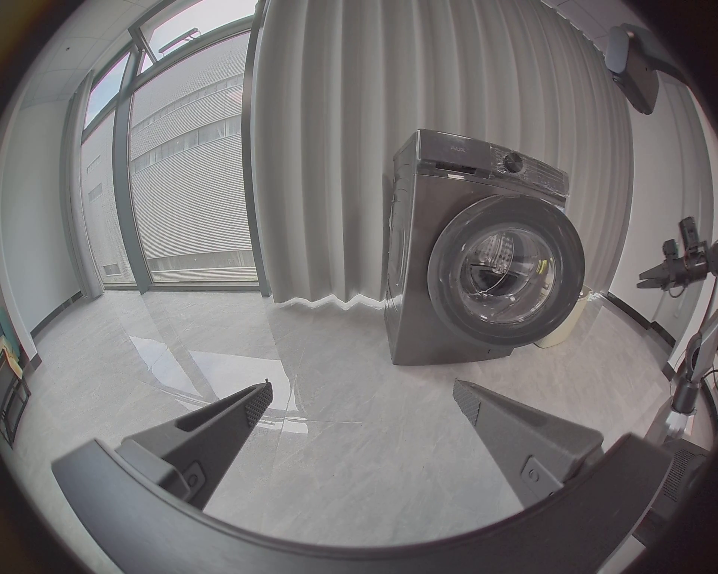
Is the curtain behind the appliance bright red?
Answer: No, it's pale grey.
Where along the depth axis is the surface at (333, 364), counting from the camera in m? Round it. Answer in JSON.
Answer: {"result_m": 0.78}
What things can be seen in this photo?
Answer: There is a front-loading washing machine, a long curtain, tall windows, a tiled floor, gripper fingers and some robot equipment at the right edge.
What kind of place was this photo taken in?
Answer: It was taken indoors, in a bright room with a shiny light grey floor and tall windows.
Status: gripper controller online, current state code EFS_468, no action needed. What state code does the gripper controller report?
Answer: The gripper controller reports state code EFS_468.
